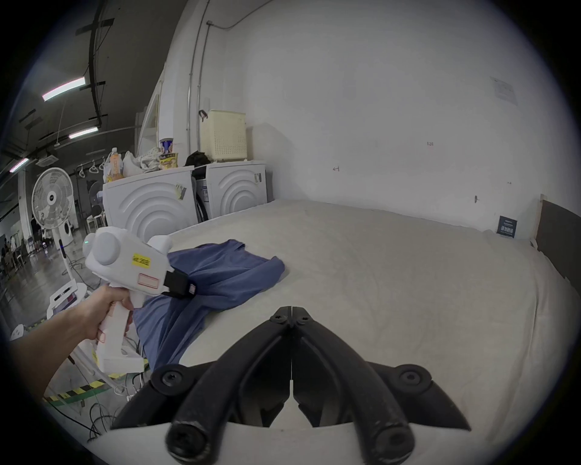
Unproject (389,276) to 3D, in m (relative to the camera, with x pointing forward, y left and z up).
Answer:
(0.369, -0.242, -0.107)

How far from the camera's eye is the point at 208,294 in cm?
31.8

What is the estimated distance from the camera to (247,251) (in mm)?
532

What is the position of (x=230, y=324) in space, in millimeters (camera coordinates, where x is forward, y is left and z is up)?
(272, 109, -168)

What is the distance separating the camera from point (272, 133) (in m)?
1.412

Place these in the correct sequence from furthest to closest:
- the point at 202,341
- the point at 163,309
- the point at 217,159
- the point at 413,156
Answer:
the point at 217,159 > the point at 413,156 > the point at 163,309 > the point at 202,341

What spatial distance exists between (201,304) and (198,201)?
3.253 ft

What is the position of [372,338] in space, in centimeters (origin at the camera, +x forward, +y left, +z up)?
(22.6, -13.4, -17.1)

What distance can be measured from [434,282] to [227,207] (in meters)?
1.220

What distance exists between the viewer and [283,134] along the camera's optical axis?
4.423 ft

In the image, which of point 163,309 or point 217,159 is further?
point 217,159

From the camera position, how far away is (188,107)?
1394mm

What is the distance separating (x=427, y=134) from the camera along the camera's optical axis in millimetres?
698

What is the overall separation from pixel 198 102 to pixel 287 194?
1596 millimetres

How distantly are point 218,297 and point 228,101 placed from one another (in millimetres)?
2279

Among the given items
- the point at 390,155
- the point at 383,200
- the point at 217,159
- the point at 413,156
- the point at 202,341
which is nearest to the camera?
the point at 202,341

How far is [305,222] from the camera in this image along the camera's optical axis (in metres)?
0.780

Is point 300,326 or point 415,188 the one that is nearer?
point 300,326

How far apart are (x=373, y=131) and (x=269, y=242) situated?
975mm

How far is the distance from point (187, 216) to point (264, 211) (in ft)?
1.615

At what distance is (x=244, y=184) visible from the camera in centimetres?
126.0

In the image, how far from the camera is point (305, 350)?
73mm

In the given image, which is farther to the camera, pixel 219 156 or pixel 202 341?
pixel 219 156
